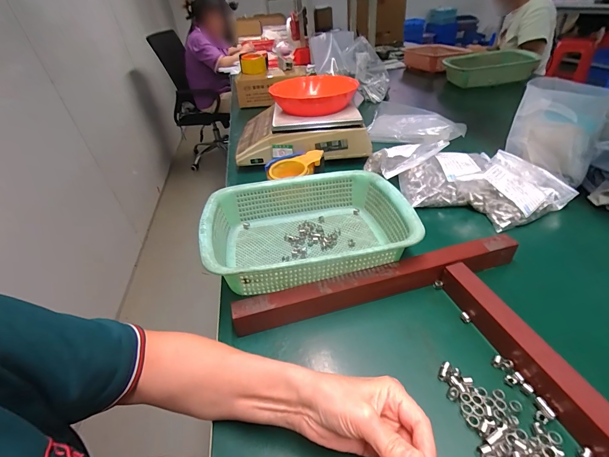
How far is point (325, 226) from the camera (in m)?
0.42
